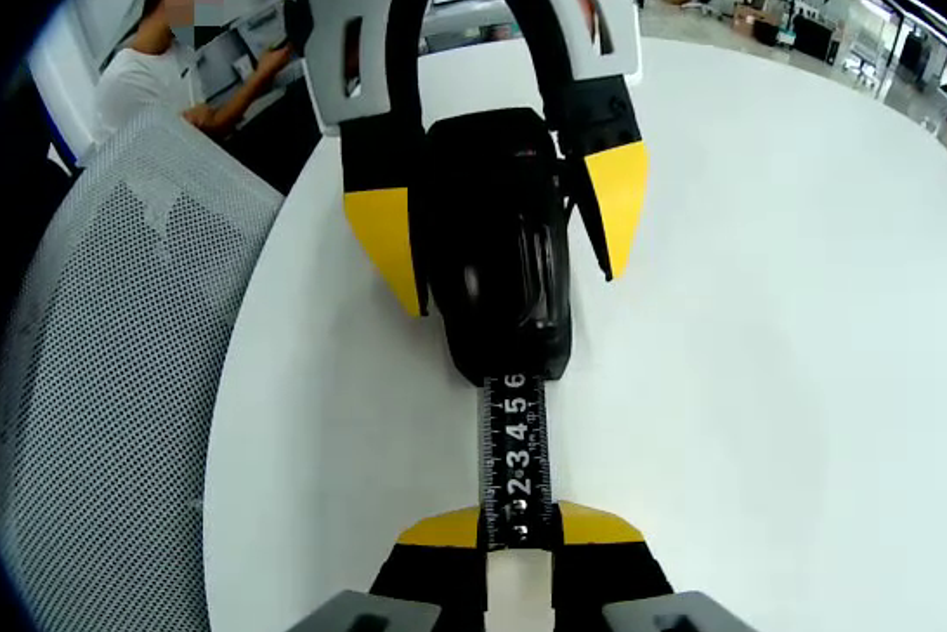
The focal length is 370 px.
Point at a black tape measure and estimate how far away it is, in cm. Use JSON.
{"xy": [515, 497], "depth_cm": 11.6}
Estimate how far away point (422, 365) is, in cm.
15.5
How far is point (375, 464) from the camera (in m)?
0.136
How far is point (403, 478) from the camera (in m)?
0.133
